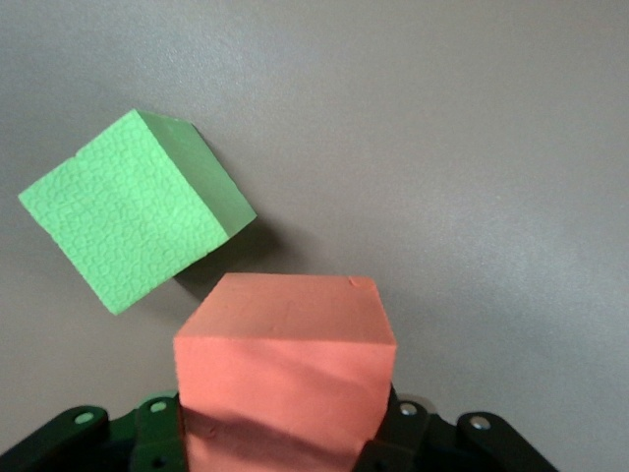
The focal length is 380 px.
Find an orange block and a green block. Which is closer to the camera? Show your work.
Orange block: pixel (285, 384), depth ≈ 10.9 cm
Green block: pixel (134, 221), depth ≈ 14.9 cm
Comparison: 10.9 < 14.9
Answer: orange block
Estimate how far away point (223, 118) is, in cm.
19.9
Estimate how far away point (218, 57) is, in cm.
19.3
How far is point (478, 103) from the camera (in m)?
0.196
